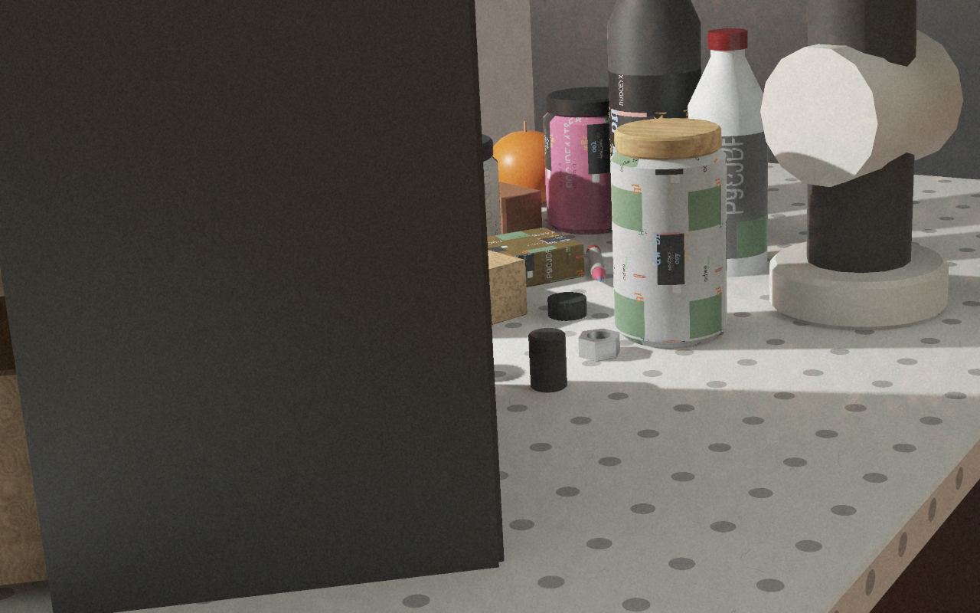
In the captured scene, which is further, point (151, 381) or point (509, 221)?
point (509, 221)

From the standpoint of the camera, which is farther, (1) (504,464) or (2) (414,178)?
(1) (504,464)

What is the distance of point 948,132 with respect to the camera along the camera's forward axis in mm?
1058

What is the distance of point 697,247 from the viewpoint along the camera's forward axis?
39.52 inches

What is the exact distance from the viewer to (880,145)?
3.282 feet

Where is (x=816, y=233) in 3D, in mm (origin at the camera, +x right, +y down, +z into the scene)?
(231, -52, 1067)

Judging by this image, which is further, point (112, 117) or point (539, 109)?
point (539, 109)

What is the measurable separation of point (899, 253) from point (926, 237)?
219mm

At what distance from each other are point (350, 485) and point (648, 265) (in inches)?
14.30

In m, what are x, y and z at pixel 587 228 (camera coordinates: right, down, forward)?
(0.085, -0.068, 1.319)

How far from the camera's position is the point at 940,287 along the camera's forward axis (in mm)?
1053

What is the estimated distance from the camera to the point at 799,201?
1.404 m

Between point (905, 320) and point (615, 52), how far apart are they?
334mm

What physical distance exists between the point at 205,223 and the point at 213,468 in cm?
11.6

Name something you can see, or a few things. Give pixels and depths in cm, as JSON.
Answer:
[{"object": "marker", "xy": [596, 263], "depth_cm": 119.6}, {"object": "cap", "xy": [566, 306], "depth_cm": 109.3}]

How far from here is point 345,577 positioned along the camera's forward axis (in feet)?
2.371

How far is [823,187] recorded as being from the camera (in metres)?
1.051

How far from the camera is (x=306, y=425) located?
0.697 meters
